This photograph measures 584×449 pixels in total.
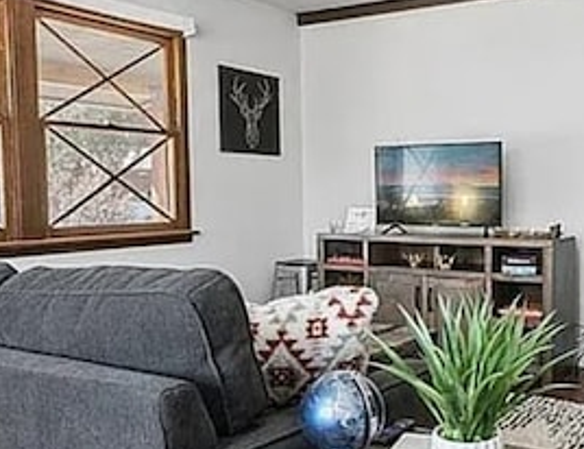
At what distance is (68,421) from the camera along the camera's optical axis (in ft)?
5.19

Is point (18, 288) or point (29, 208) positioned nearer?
point (18, 288)

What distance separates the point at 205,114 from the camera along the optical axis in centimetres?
543

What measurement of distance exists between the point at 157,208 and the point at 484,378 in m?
4.04

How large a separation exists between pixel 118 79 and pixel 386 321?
2297 mm

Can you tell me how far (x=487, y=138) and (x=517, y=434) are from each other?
2380 millimetres

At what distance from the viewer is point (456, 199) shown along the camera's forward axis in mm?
5083

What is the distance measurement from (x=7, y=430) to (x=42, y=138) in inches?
118

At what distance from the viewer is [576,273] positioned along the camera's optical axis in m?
4.90

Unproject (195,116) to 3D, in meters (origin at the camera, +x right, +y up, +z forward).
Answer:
(-0.63, 0.73, 5.36)

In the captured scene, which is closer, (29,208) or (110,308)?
(110,308)

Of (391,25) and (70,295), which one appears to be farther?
(391,25)

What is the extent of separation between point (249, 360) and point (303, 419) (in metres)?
0.18

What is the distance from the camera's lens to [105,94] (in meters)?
4.86

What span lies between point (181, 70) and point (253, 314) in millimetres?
3697

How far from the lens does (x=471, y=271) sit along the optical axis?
16.2 ft

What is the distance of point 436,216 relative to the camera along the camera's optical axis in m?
5.18

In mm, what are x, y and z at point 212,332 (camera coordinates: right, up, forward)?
(-149, -208, 1542)

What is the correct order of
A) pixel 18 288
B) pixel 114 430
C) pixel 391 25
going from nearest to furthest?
pixel 114 430 < pixel 18 288 < pixel 391 25

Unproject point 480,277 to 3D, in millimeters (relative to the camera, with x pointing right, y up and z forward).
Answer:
(1183, -333, 4794)

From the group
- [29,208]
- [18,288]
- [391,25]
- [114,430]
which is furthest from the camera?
[391,25]

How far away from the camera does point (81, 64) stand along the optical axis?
4.71 metres

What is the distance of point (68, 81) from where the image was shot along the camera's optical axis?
4.66 meters
